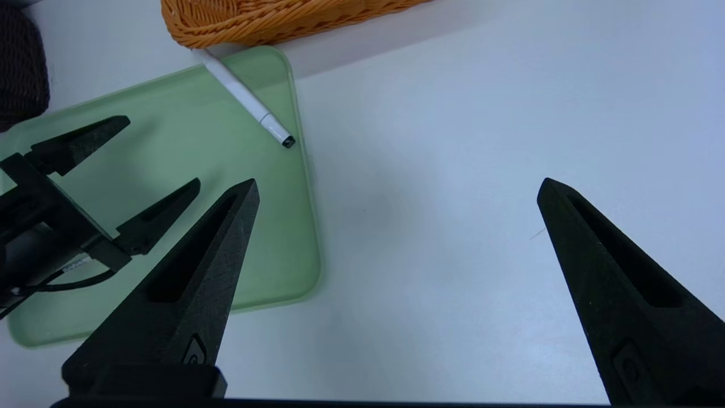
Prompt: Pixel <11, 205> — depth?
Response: 26.2 centimetres

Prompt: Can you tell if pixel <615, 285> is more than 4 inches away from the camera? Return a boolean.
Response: False

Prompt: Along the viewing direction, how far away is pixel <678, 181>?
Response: 30.4 centimetres

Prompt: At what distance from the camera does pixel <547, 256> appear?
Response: 31.7 centimetres

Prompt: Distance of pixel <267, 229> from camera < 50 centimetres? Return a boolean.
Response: True

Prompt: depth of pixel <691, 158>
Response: 30.4 centimetres

